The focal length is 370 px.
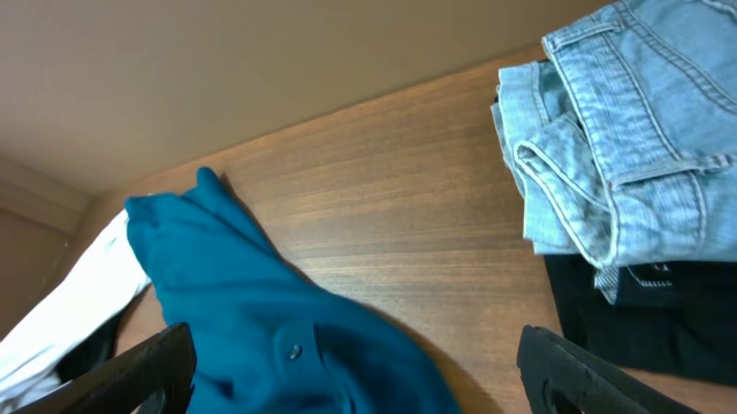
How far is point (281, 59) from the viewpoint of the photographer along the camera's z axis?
46.9cm

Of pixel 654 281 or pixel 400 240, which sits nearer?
pixel 654 281

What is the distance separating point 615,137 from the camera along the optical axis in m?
0.24

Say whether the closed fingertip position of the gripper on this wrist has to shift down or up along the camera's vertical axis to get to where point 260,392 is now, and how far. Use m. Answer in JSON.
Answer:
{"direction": "down", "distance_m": 0.109}

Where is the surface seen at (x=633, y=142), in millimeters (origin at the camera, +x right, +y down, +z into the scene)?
(169, -41, 233)

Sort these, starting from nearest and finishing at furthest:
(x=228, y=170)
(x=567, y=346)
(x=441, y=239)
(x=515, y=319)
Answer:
(x=567, y=346) → (x=515, y=319) → (x=441, y=239) → (x=228, y=170)

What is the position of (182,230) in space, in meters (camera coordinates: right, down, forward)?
(-0.277, 0.037, 0.565)

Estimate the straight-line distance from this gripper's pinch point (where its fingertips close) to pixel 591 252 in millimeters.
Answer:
181

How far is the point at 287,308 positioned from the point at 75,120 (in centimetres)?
56.4

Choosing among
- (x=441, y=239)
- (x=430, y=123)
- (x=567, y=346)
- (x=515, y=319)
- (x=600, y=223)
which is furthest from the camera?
(x=430, y=123)

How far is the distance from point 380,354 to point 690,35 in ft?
1.03

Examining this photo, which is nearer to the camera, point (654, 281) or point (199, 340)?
point (654, 281)

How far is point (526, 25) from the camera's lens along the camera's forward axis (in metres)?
0.39

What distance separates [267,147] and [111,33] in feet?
0.81

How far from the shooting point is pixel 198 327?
40.3 cm

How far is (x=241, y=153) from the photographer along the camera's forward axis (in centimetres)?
64.8

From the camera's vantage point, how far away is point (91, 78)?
53.8 centimetres

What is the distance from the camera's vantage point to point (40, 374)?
1.916ft

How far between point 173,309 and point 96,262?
0.34m

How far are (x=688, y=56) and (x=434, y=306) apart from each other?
0.26 m

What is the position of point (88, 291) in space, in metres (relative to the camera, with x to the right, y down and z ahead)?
(-0.489, 0.151, 0.654)

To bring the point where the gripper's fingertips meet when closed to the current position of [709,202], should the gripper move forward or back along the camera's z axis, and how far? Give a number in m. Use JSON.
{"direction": "forward", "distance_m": 0.085}

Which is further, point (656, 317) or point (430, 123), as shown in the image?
point (430, 123)

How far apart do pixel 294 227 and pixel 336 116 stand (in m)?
0.18

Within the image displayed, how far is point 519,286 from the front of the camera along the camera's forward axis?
30.8cm

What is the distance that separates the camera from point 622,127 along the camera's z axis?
9.52 inches

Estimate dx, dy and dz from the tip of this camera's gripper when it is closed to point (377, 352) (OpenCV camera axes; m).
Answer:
(0.010, 0.079, 0.196)
